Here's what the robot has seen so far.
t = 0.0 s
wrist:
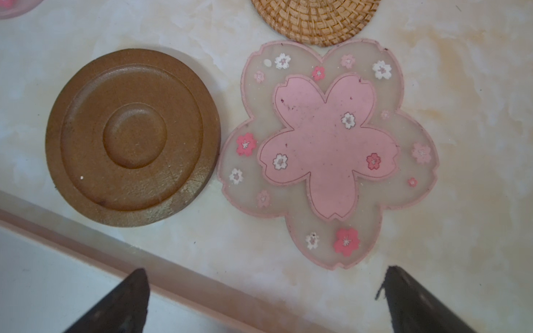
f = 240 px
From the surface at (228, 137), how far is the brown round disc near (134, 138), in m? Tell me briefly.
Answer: approx 0.063 metres
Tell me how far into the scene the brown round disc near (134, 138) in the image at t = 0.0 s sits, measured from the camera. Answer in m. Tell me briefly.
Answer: 0.162 metres, roughly.
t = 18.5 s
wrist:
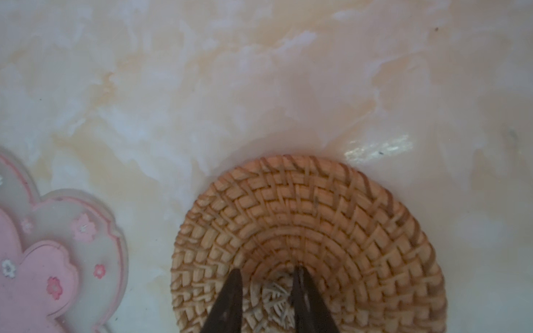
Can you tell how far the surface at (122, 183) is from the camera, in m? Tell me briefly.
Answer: It's roughly 0.116 metres from the lens.
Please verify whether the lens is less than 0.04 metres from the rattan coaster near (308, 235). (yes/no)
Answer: no
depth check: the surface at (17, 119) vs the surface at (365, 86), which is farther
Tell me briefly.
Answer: The surface at (17, 119), by depth.
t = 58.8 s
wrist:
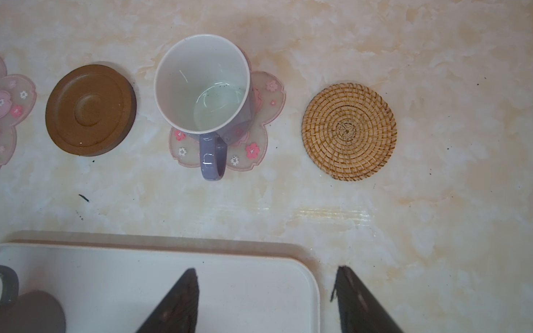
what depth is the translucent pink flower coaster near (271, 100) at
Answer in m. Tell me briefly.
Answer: Roughly 0.296 metres from the viewpoint.
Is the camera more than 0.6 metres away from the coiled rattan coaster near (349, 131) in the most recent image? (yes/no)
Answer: no
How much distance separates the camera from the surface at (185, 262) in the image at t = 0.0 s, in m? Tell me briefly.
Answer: Roughly 0.164 metres.
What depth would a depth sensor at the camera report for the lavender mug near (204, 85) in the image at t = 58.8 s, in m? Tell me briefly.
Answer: About 0.285 metres from the camera.
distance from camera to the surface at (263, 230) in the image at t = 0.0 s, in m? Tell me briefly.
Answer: Estimated at 0.168 metres.
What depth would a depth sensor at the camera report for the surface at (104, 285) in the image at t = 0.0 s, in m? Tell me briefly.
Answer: Roughly 0.158 metres.
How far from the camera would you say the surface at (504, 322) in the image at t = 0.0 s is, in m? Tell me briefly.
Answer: Its depth is about 0.175 metres.
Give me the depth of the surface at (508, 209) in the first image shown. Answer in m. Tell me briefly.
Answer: The camera is 0.180 metres from the surface at (508, 209) in the first image shown.
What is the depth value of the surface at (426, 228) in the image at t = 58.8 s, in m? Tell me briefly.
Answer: Approximately 0.275 metres.
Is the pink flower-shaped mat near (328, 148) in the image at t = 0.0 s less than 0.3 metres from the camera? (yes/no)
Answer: yes
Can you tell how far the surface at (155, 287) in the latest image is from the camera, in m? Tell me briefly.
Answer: It's 0.276 metres away.
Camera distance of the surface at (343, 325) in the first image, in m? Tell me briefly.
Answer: It's 0.168 metres away.
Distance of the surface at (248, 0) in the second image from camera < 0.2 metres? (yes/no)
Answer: yes
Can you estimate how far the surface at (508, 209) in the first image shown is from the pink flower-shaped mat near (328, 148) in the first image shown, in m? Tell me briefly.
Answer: The distance is about 0.136 metres.
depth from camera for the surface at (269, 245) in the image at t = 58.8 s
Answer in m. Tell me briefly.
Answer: Estimated at 0.280 metres.
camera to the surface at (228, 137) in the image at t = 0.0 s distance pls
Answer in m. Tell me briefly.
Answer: Looks like 0.171 metres.
